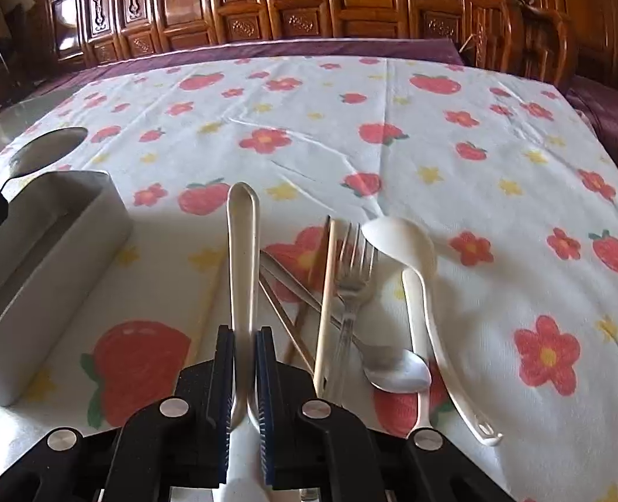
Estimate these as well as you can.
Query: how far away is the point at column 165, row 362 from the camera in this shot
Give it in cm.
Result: Around 20.3 cm.
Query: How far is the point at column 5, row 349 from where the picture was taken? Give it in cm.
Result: I'd say 16.3 cm.
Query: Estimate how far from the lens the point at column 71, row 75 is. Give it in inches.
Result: 51.1 in.
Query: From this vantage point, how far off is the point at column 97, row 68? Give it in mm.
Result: The camera is 1280 mm from the point at column 97, row 68.
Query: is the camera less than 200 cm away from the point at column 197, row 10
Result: Yep.
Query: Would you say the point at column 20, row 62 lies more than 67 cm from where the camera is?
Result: Yep.
